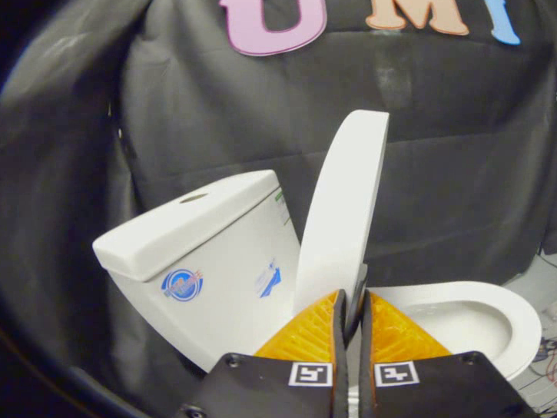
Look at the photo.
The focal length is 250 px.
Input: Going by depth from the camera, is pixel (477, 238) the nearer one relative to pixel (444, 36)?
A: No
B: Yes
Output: A
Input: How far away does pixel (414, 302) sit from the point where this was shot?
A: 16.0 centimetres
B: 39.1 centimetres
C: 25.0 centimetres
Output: B
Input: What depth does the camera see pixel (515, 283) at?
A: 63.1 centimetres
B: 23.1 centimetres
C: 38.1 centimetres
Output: A
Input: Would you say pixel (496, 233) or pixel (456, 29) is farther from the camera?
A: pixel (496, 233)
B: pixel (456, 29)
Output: A
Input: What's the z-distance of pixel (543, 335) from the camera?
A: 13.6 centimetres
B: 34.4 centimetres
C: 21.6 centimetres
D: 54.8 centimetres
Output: B
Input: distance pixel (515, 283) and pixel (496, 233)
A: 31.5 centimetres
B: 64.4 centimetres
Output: A
